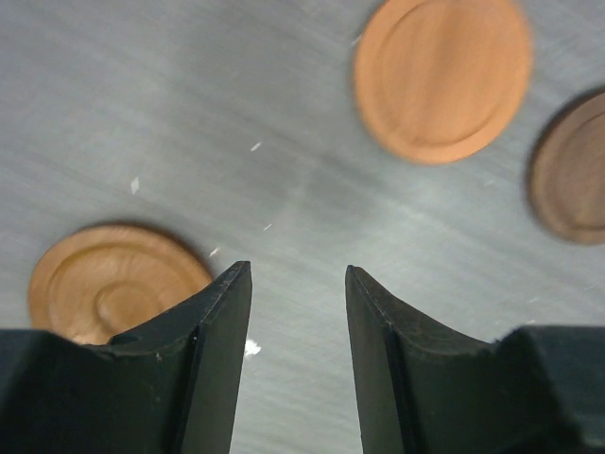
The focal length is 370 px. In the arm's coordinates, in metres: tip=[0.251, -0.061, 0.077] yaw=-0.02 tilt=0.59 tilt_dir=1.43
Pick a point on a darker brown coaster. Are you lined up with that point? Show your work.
Darker brown coaster: at (568, 169)
Spot straight below the gripper: (288, 224)
Offset right in the picture ≈ 0.155 m
Offset up in the picture ≈ 0.033 m
Picture right, in the arm's axes = (cos(yaw), sin(yaw)) = (cos(-0.02), sin(-0.02)) = (1.000, -0.020)
Picture up, in the arm's axes = (-sin(yaw), cos(yaw)) = (0.020, 1.000)
Move = offset right * picture right + offset up * picture up = 0.155 * (1.000, -0.020) + 0.033 * (0.020, 1.000) = (0.156, 0.030) m
New position = tip + move = (0.251, -0.061) + (0.156, 0.030) = (0.407, -0.031) m
Distance to move = sqrt(0.156^2 + 0.030^2) = 0.159 m
Lined up (within 0.02 m)? 0.159 >= 0.02, so no
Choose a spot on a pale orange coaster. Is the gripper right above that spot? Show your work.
Pale orange coaster: at (444, 65)
Spot straight below the gripper: (288, 224)
Offset right in the picture ≈ 0.077 m
Offset up in the picture ≈ 0.085 m
Picture right, in the arm's axes = (cos(yaw), sin(yaw)) = (cos(-0.02), sin(-0.02)) = (1.000, -0.020)
Picture up, in the arm's axes = (-sin(yaw), cos(yaw)) = (0.020, 1.000)
Move = offset right * picture right + offset up * picture up = 0.077 * (1.000, -0.020) + 0.085 * (0.020, 1.000) = (0.079, 0.083) m
New position = tip + move = (0.251, -0.061) + (0.079, 0.083) = (0.330, 0.022) m
Distance to move = sqrt(0.079^2 + 0.083^2) = 0.115 m
Lined up (within 0.02 m)? 0.115 >= 0.02, so no
